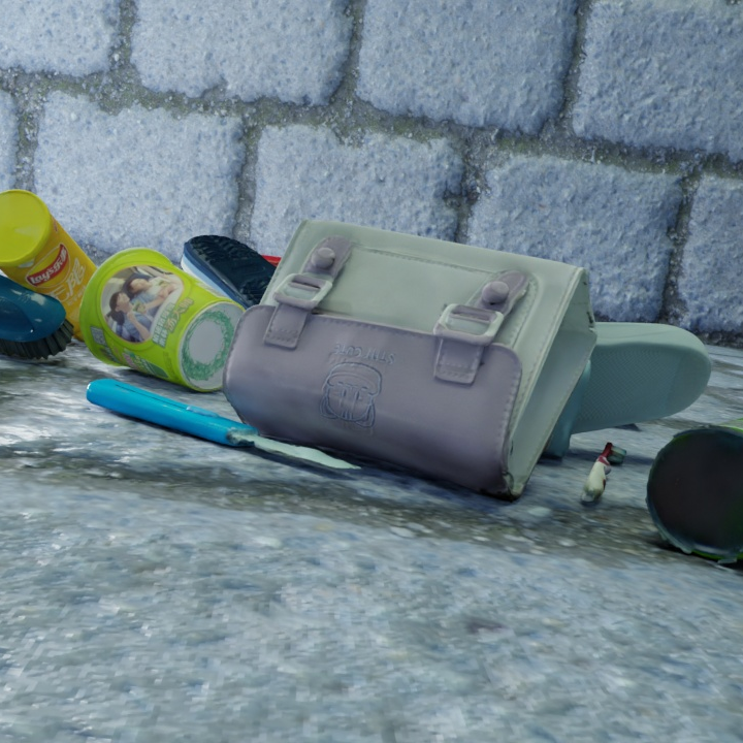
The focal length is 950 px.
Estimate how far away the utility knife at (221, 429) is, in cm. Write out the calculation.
Edge pixels: (92, 381), (358, 469)
True size parallel to the image plane ≈ 18.1 cm
Size in pixels = √((358 − 92)² + (469 − 381)²) = 280 px
Depth = focal length × true size / size in pixels = 950 × 18.1 / 280 = 61.4 cm
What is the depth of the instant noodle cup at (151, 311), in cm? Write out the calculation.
Edge pixels: (84, 290), (233, 337)
True size parallel to the image plane ≈ 13.5 cm
Size in pixels = √((233 − 84)² + (337 − 290)²) = 156 px
Depth = focal length × true size / size in pixels = 950 × 13.5 / 156 = 82.2 cm
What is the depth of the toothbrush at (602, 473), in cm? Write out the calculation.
Edge pixels: (617, 447), (583, 503)
True size parallel to the image plane ≈ 4.4 cm
Size in pixels = √((617 − 583)² + (503 − 447)²) = 66 px
Depth = focal length × true size / size in pixels = 950 × 4.4 / 66 = 63.3 cm
